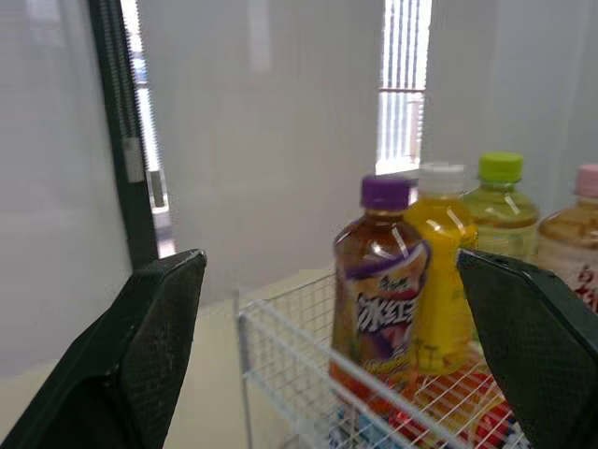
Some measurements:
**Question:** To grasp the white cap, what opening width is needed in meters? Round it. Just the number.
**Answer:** 0.03

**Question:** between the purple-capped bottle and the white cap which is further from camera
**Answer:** white cap

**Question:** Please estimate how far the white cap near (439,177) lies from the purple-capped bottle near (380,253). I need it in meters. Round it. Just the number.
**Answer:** 0.08

